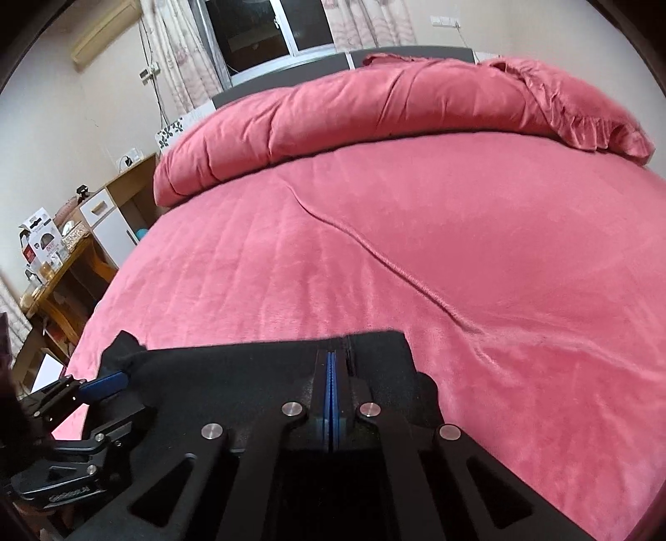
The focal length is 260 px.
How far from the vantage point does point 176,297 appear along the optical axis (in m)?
0.27

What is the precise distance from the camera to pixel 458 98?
407mm

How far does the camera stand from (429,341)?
0.509 ft

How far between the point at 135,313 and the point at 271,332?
0.801ft

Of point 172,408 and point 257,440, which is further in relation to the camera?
point 172,408

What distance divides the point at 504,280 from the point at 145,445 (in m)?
0.29

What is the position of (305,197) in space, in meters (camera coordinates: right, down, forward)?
(-0.038, -0.136, 0.357)

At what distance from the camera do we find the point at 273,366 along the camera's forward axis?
6.35 inches

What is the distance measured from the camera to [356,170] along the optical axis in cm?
38.8

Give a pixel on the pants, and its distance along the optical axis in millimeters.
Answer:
[233,366], 165 millimeters

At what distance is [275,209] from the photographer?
35.6 centimetres

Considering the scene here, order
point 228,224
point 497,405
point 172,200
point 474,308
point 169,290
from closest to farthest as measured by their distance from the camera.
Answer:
point 497,405 → point 474,308 → point 169,290 → point 228,224 → point 172,200

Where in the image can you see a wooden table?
[63, 266]

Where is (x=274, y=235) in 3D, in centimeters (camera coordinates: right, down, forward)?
(-6.8, -6.6, 29.9)

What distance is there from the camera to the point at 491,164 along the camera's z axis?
12.44 inches

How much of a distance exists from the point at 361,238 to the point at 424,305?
9.9cm

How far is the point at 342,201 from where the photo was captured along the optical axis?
31.4 centimetres

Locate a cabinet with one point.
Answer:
(113, 217)

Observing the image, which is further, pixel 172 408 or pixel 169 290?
pixel 169 290

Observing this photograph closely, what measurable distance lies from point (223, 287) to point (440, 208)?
24.7cm
